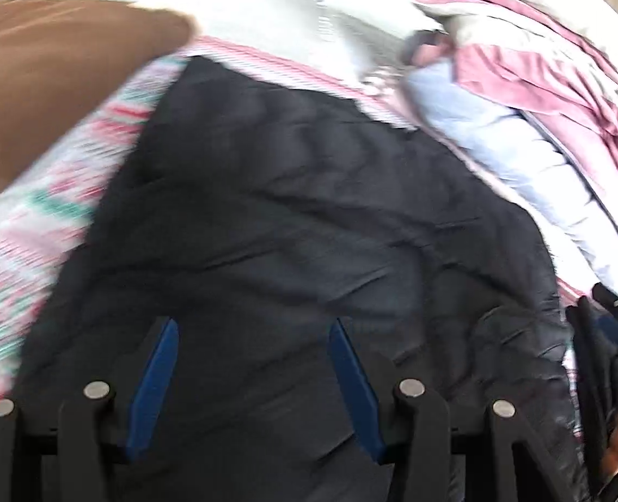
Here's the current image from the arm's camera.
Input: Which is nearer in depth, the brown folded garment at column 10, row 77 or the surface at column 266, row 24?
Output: the brown folded garment at column 10, row 77
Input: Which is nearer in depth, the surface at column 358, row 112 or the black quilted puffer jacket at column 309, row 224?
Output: the black quilted puffer jacket at column 309, row 224
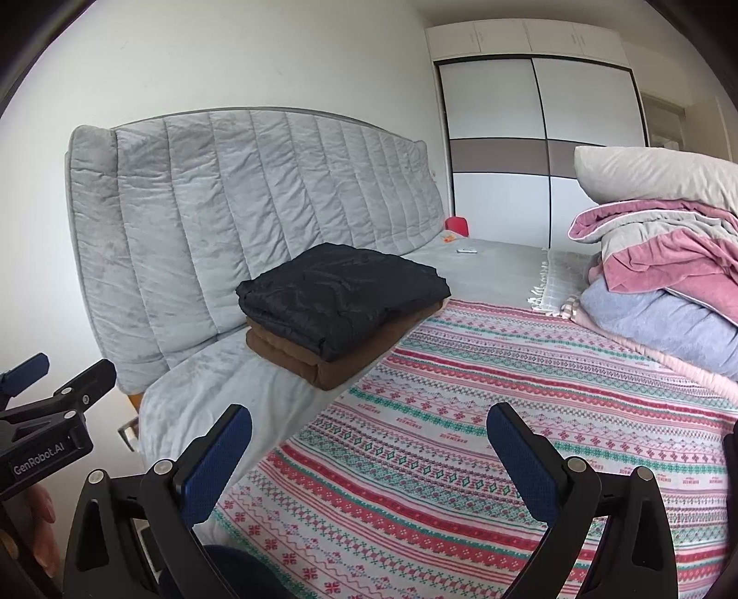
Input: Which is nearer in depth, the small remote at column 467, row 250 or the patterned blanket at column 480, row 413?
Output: the patterned blanket
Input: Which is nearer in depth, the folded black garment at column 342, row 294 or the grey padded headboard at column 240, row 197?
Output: the folded black garment
